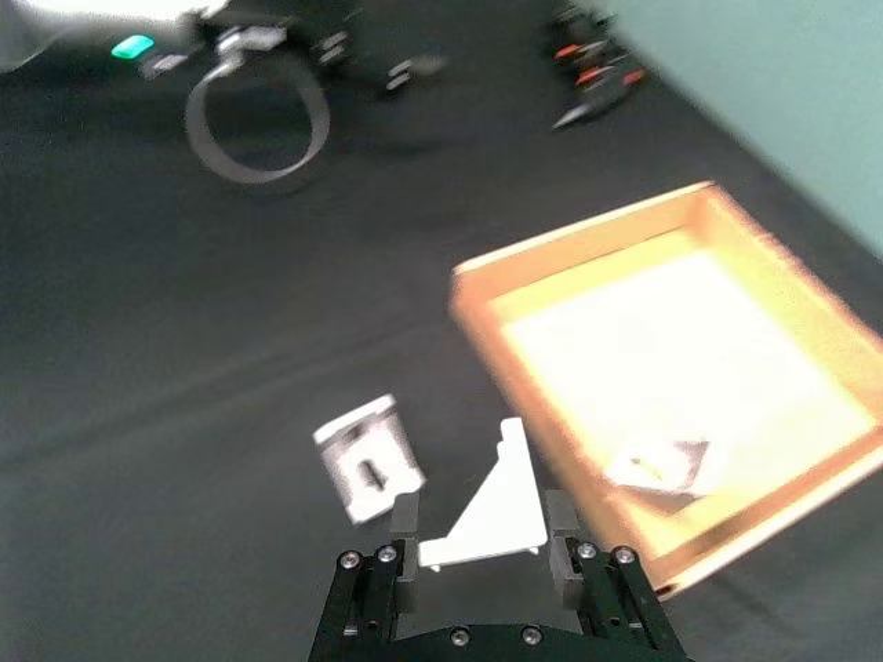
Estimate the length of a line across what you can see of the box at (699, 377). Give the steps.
Actual span ≈ 20.3 cm
Edge pixels: (598, 217), (791, 522)
Span in pixels = √((791 - 598)² + (522 - 217)²) = 361 px
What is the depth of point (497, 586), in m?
0.259
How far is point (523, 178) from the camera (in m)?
0.431
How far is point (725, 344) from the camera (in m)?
0.353
